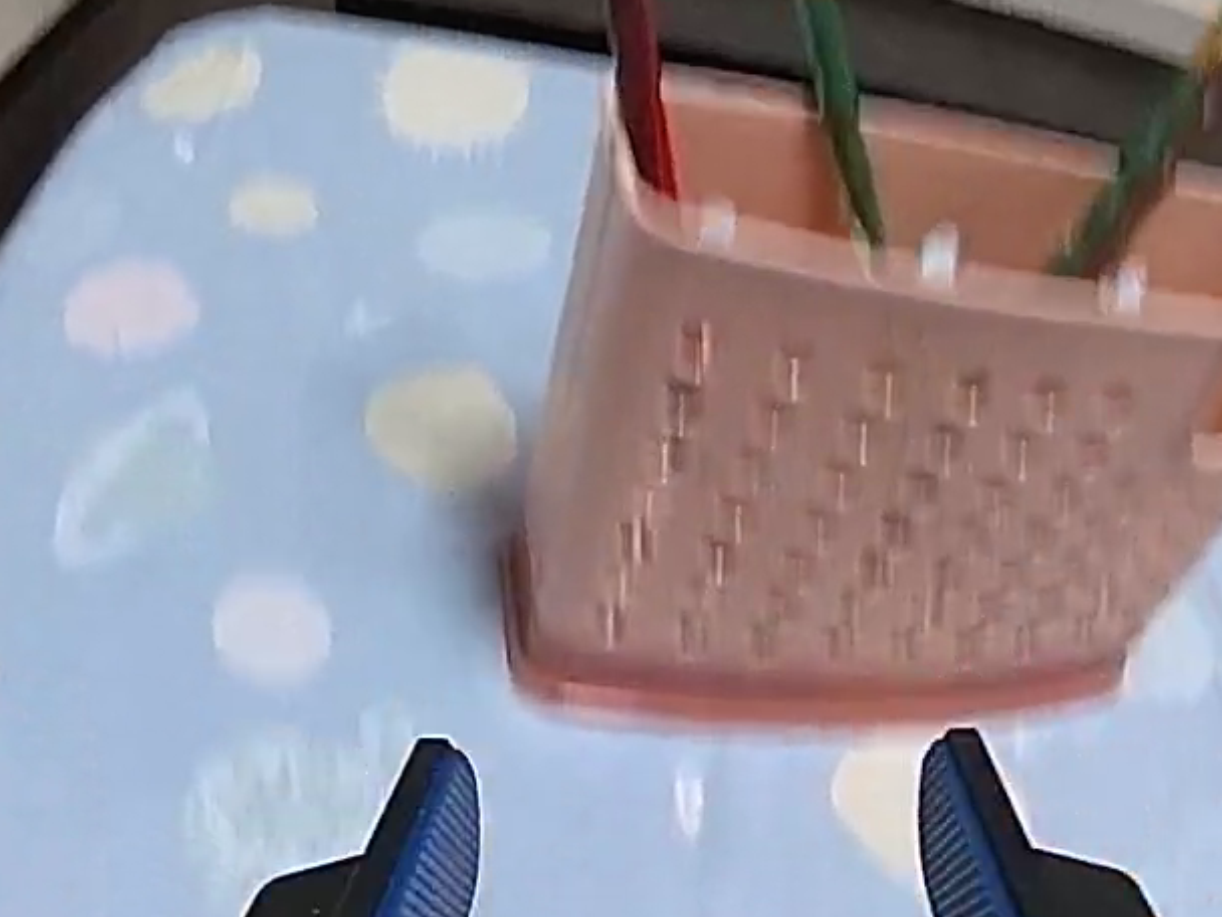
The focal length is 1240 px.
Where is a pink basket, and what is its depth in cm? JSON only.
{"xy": [829, 489], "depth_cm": 26.6}
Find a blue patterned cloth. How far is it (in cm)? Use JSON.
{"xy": [159, 580], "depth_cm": 30.0}
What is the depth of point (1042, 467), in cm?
26.7
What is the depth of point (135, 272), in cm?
38.7
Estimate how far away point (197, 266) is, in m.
0.40
